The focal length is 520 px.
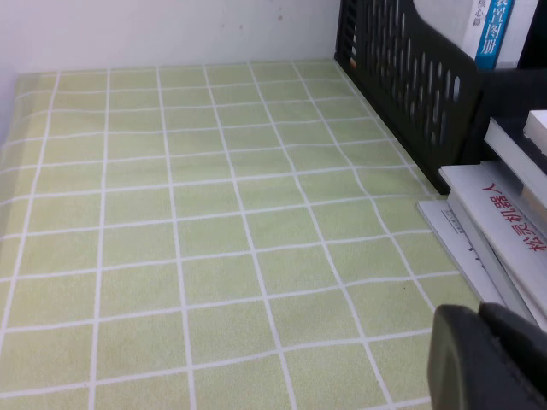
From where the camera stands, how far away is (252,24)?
1.862 feet

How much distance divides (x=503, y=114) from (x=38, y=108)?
1.295 feet

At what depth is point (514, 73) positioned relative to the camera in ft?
1.132

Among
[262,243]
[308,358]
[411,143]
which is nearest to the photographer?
[308,358]

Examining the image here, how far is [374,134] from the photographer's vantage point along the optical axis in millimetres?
476

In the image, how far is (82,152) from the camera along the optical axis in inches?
16.84

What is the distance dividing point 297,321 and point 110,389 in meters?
0.105

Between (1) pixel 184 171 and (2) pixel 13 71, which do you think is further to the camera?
(2) pixel 13 71

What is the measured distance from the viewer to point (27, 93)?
0.504m

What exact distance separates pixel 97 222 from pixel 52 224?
29 millimetres

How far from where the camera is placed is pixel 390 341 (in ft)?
0.961

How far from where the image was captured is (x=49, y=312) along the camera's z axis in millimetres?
298

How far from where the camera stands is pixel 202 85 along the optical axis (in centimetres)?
53.9

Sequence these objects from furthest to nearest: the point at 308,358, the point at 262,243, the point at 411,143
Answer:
the point at 411,143 > the point at 262,243 > the point at 308,358

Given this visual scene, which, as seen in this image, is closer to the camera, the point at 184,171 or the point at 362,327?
the point at 362,327

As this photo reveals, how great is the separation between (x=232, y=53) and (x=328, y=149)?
20.2 centimetres

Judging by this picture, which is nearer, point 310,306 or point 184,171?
point 310,306

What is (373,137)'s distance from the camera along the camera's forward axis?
471 millimetres

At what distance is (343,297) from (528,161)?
143 mm

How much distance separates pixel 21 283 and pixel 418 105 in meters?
0.323

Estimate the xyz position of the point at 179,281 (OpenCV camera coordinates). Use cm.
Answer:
(-5.9, 4.4, 32.1)

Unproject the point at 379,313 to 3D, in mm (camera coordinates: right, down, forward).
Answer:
(62, 61, 309)

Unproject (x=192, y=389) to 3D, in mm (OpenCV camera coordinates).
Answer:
(-41, 91, 263)
